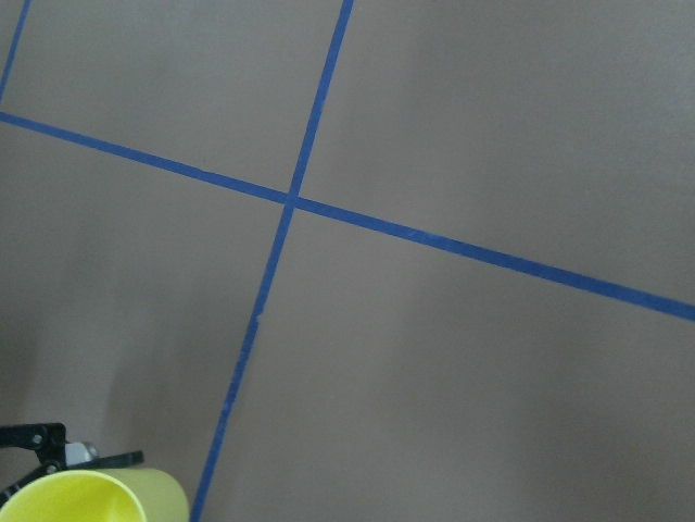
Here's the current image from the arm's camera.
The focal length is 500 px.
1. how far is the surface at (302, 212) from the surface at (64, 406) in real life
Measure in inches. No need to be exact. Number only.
12
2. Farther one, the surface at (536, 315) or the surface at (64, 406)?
surface at (64, 406)
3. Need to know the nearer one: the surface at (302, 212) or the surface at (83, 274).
surface at (302, 212)
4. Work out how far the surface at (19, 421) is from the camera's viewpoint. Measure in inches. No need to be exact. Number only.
20
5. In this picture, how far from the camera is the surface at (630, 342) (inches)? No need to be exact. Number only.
13
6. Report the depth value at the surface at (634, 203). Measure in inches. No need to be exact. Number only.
13
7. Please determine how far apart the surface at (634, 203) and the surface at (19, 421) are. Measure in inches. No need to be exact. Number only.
23
